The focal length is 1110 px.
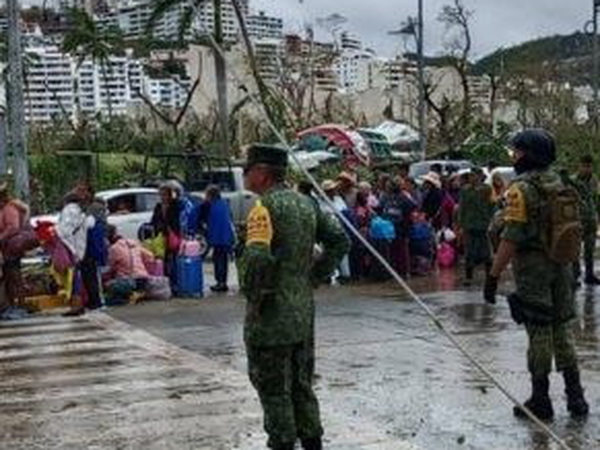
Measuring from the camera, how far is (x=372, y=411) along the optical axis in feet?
25.3

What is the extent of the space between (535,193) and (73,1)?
27.2 meters

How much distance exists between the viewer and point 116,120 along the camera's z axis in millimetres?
33996

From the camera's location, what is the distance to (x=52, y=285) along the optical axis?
15127 mm

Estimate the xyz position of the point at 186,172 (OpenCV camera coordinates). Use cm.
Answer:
(-273, -126, 2645)

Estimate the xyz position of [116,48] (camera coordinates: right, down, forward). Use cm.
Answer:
(-542, -520, 3243)

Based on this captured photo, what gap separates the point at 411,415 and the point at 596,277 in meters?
9.27

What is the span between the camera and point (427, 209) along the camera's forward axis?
1895cm

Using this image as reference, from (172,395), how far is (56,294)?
22.2 feet

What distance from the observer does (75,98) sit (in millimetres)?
35485

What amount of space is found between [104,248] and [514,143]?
794 centimetres

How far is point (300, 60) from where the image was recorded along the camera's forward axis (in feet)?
149

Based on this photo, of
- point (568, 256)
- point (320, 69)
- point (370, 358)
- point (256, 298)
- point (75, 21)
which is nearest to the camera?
point (256, 298)

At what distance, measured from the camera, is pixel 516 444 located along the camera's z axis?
22.0ft

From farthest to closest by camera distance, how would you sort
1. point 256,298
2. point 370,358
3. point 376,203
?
point 376,203 → point 370,358 → point 256,298

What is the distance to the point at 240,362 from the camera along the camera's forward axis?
980 centimetres

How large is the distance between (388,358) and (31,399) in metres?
3.24

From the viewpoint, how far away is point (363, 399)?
8.14 m

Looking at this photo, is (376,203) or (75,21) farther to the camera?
(75,21)

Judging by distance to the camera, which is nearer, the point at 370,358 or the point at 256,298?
the point at 256,298

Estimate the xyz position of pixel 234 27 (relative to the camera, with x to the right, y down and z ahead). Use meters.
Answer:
(-2.32, -6.89, 38.70)

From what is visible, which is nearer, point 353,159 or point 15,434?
point 15,434

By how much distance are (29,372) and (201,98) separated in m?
49.9
